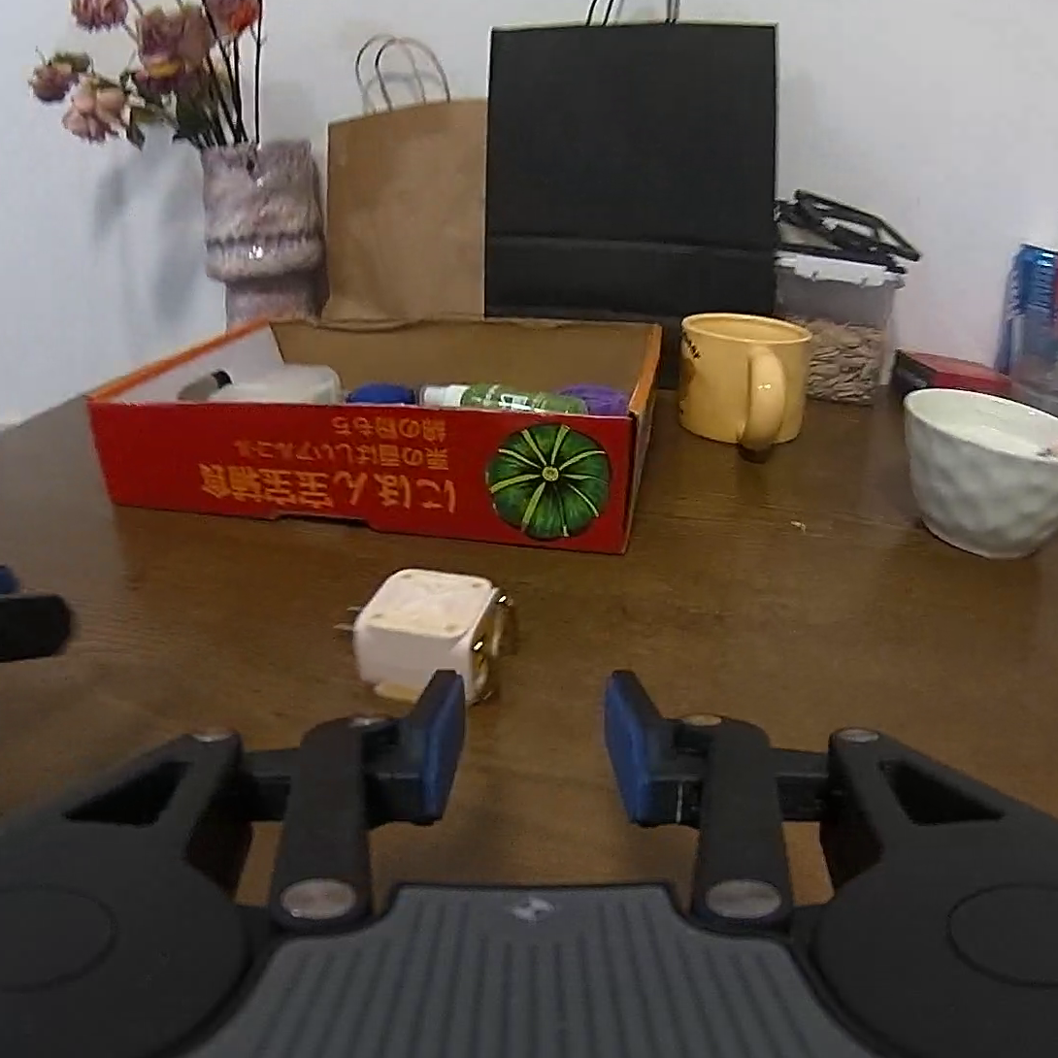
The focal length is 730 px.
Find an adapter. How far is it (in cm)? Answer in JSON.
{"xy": [432, 630], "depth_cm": 24.2}
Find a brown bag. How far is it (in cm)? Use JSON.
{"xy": [408, 211], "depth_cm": 66.6}
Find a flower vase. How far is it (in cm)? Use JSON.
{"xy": [262, 225], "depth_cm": 67.0}
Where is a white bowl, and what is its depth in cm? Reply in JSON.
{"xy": [995, 482], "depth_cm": 31.1}
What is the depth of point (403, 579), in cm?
27.1
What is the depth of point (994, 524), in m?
0.325
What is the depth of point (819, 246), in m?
0.537
